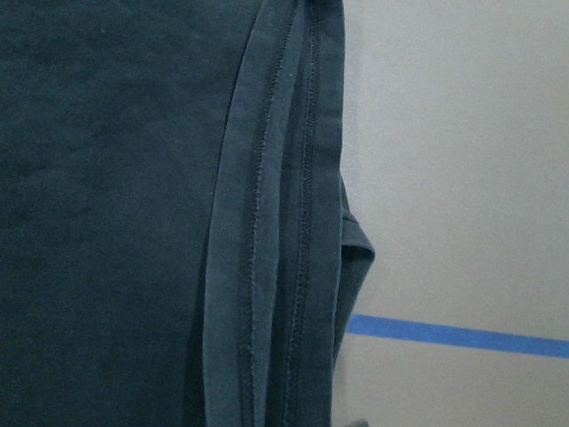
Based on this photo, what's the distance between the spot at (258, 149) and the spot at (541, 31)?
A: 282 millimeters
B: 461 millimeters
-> A
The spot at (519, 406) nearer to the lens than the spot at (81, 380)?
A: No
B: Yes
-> A
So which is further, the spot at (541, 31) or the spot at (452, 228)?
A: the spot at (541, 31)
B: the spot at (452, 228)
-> A
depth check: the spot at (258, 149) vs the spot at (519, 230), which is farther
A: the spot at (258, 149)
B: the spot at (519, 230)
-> B
